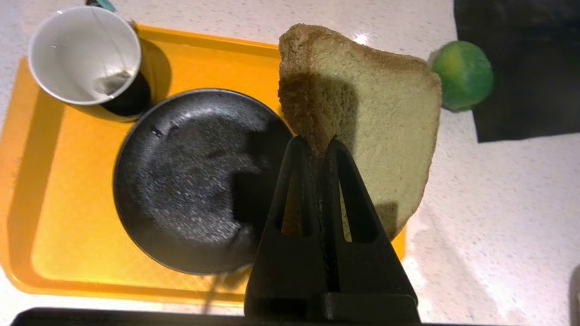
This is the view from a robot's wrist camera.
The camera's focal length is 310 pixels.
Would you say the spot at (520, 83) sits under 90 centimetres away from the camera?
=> yes
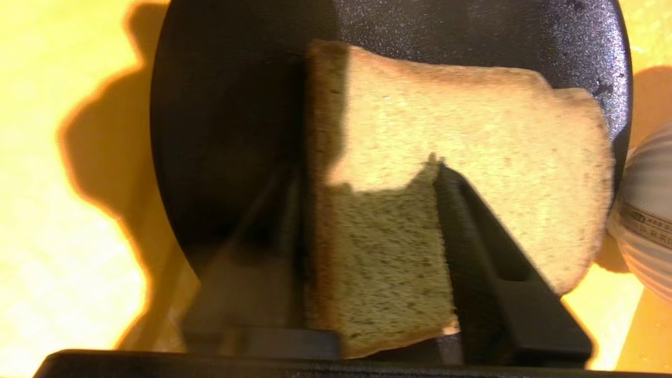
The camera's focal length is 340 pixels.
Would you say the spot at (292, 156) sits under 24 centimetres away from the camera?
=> yes
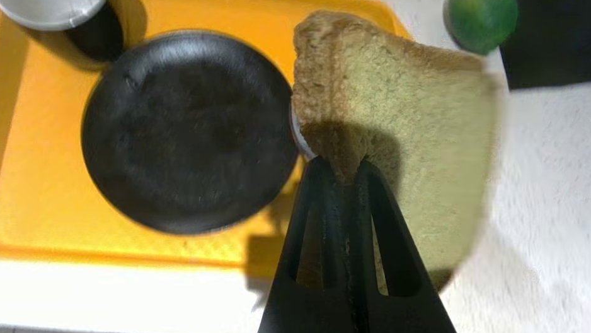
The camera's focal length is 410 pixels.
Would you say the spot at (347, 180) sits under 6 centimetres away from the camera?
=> no
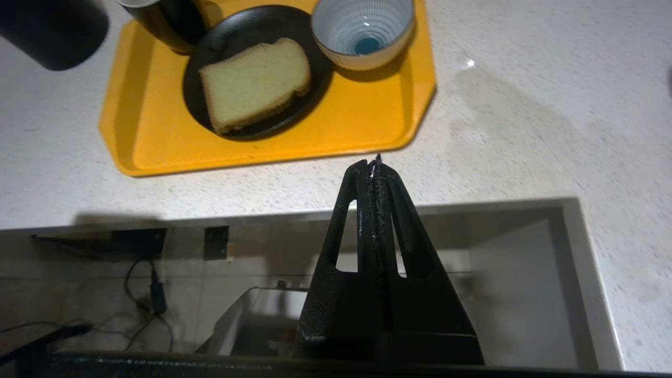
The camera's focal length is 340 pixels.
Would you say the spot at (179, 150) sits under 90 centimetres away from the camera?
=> yes
